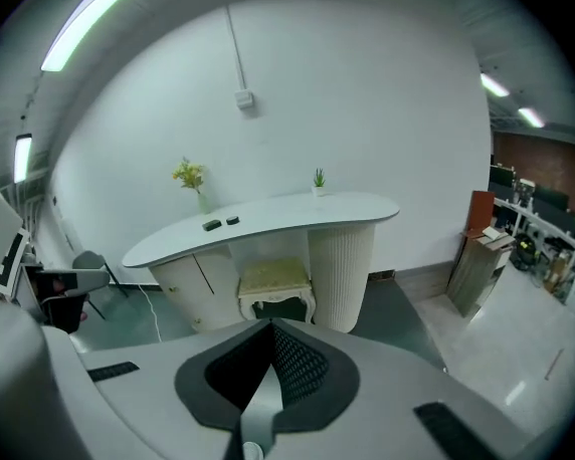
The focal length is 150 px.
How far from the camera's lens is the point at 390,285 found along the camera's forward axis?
1.11m

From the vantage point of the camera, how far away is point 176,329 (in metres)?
0.89

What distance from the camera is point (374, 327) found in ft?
2.60

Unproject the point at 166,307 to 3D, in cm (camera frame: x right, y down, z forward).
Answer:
(-119.8, 75.9, 112.6)

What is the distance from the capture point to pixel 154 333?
83.8cm

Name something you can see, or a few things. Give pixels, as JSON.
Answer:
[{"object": "counter", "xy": [257, 224]}, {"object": "stool", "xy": [274, 283]}]

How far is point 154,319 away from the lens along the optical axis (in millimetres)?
979

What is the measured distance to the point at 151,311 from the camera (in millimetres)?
1069

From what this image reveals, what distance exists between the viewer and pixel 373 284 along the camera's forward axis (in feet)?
3.79

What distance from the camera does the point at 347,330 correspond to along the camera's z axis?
78.4 cm

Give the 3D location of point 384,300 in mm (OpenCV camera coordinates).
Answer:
(743, 519, 979)
